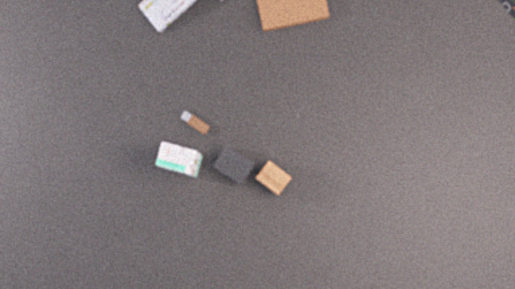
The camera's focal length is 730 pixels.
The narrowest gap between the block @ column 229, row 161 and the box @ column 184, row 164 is 2.2 cm.
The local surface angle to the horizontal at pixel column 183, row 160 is 0 deg.
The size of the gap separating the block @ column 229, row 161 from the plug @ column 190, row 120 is 3.8 cm.
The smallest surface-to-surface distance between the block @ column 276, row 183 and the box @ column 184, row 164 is 8.8 cm.
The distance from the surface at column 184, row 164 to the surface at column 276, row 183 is 13.8 cm.
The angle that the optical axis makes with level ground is 84 deg.
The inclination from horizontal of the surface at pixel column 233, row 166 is 0 deg.
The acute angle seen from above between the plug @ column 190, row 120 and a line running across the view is 35 deg.
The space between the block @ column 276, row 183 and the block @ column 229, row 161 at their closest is 1.3 cm.
